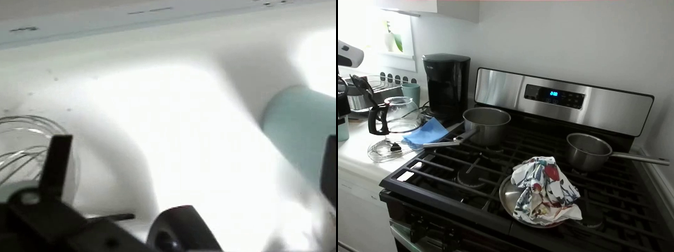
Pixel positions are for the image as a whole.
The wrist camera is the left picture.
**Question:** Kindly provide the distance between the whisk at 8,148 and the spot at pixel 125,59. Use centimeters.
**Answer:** 10.7cm.

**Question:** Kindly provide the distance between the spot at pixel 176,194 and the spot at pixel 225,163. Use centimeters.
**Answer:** 5.2cm.

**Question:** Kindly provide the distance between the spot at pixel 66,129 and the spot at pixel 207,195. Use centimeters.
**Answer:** 15.7cm.

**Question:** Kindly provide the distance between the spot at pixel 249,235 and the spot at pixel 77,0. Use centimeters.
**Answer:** 34.7cm.

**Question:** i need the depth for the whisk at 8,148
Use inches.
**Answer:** 12.7in.

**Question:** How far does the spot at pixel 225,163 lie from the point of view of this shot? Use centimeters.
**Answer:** 42.5cm.

